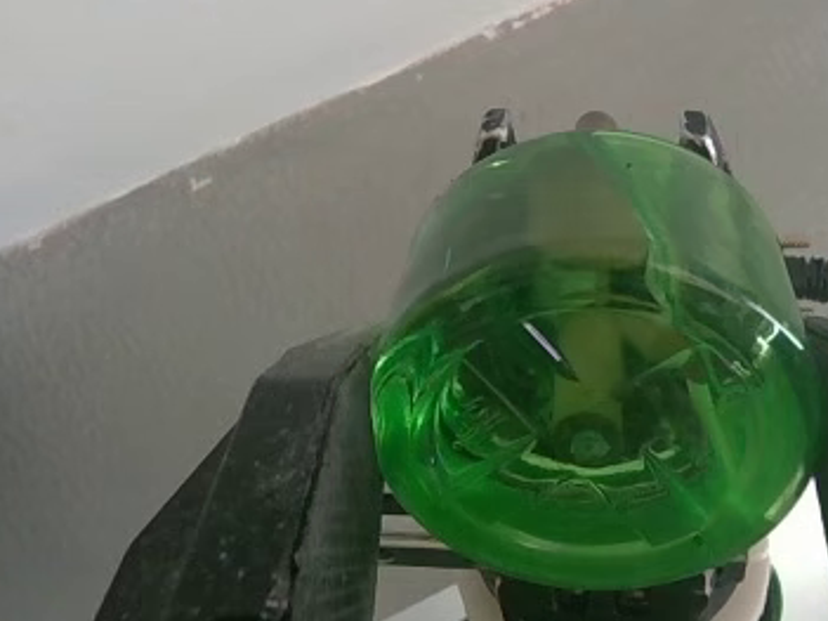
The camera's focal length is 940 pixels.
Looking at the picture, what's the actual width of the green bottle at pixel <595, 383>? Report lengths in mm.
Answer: 40 mm
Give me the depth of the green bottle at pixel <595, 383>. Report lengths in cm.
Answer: 9.0 cm
